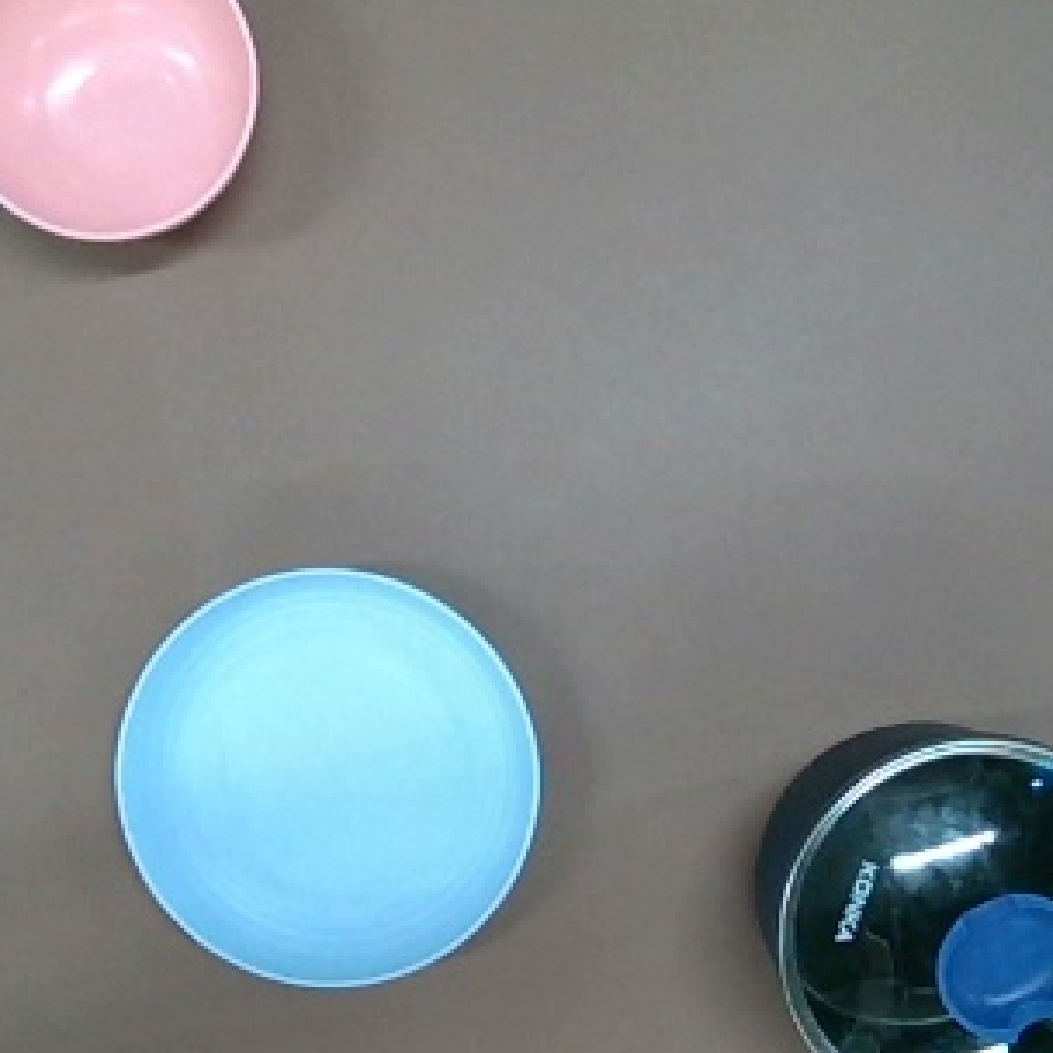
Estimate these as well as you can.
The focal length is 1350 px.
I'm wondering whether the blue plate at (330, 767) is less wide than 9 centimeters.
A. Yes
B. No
B.
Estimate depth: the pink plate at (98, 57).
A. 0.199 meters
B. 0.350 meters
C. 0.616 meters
C.
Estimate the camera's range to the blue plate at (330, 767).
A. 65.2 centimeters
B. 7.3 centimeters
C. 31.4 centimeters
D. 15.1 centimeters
A.
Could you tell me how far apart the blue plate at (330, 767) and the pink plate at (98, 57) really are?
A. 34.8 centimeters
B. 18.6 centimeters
A.
